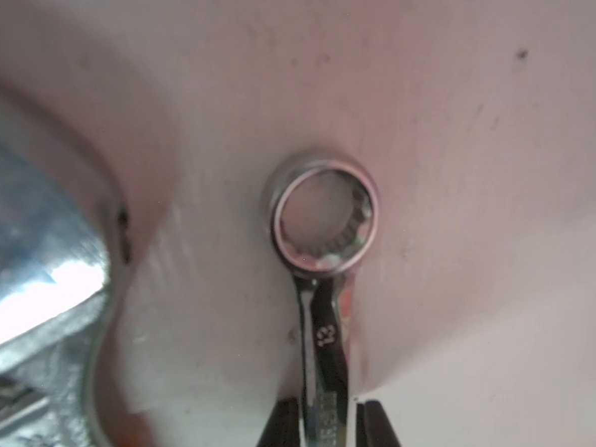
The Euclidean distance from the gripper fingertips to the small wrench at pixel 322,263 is 5.1 centimetres.
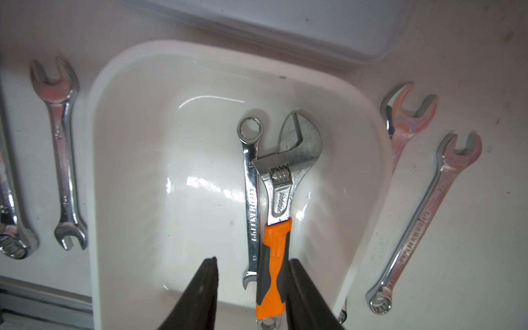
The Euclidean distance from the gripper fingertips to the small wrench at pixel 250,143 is 9.7 centimetres.
